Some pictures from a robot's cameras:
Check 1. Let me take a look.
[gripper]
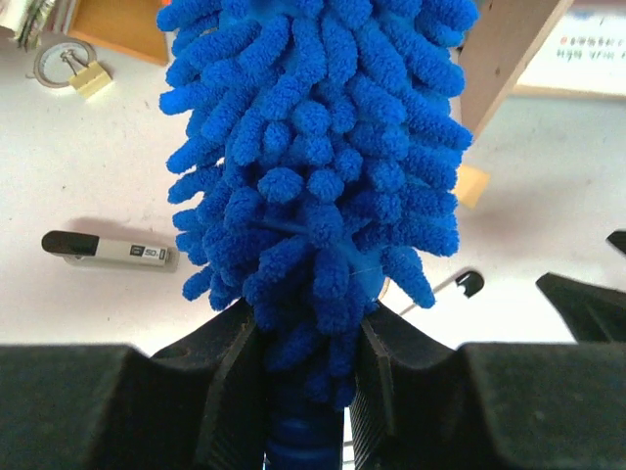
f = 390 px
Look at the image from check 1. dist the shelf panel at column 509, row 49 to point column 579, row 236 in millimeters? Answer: 258 mm
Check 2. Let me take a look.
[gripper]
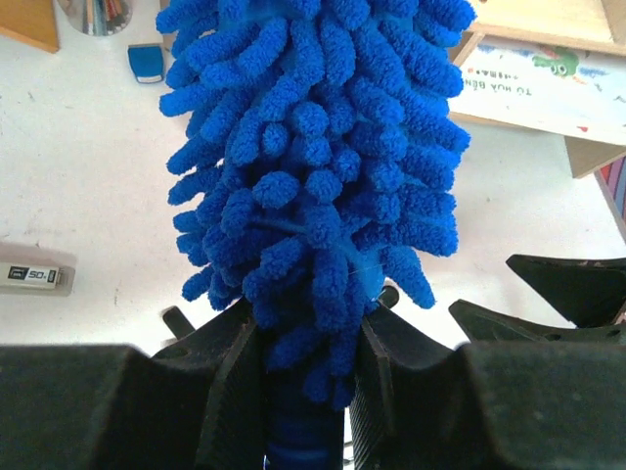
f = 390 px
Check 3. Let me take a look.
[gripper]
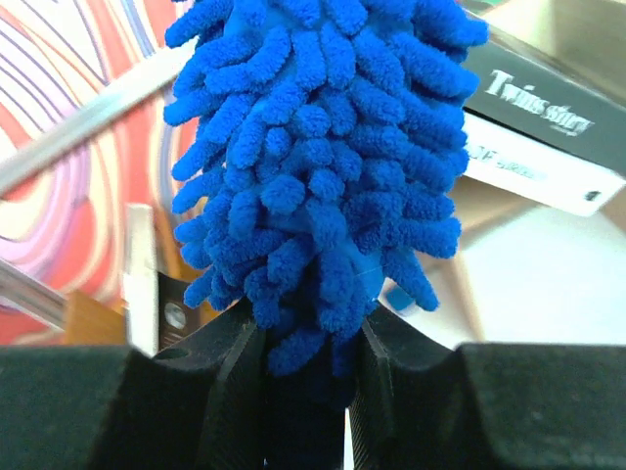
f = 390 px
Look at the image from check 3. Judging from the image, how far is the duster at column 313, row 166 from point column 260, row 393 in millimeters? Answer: 57 mm
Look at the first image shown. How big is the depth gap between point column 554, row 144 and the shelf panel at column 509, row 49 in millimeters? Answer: 130 mm
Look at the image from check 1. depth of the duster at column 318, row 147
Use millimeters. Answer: 93 mm
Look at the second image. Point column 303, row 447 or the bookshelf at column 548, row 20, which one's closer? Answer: Point column 303, row 447
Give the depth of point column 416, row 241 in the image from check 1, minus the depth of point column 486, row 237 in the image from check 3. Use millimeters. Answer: -537 mm
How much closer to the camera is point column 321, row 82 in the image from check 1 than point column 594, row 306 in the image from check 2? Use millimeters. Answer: 224 mm
